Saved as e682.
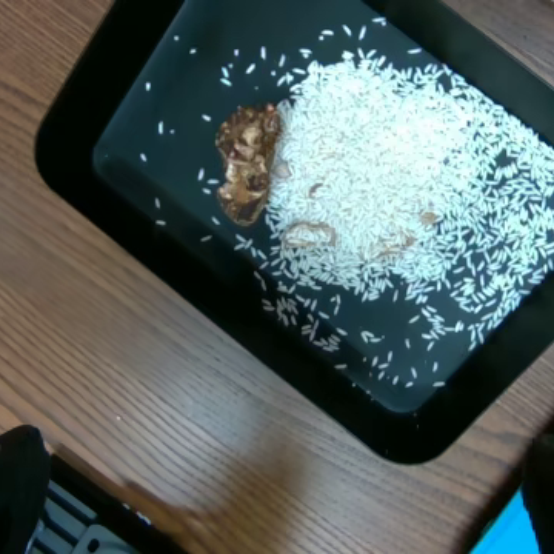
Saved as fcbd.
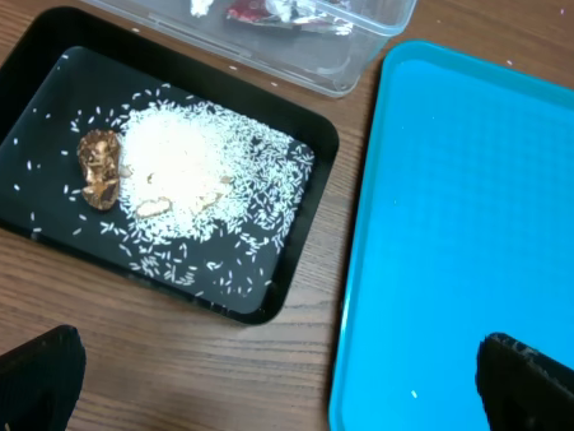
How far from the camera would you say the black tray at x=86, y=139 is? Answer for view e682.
From the lens, the black tray at x=86, y=139 is about 28.8cm away.

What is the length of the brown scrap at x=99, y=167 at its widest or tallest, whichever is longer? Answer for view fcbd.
In the real world, the longest dimension of the brown scrap at x=99, y=167 is about 6.4cm.

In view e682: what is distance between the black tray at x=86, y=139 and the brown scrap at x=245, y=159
The black tray at x=86, y=139 and the brown scrap at x=245, y=159 are 10.0cm apart.

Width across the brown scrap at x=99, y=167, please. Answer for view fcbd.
The brown scrap at x=99, y=167 has a width of 2.8cm.

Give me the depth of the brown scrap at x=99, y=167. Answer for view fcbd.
The camera is separated from the brown scrap at x=99, y=167 by 32.3cm.

